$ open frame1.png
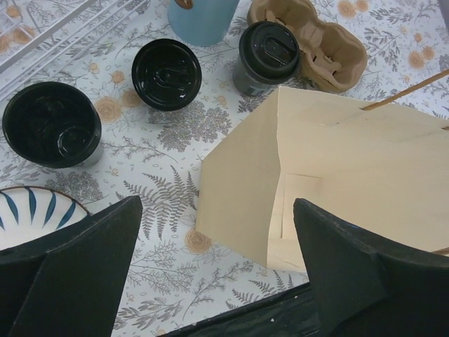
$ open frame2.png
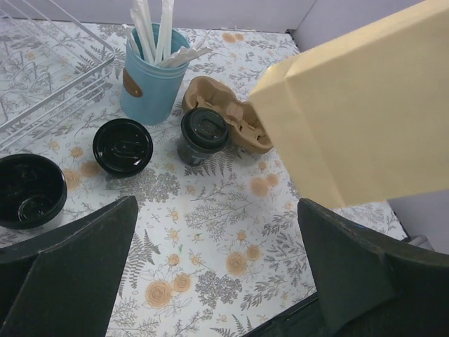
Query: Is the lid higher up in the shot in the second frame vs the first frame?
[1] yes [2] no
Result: 2
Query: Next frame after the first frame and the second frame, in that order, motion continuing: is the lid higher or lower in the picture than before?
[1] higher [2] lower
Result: 2
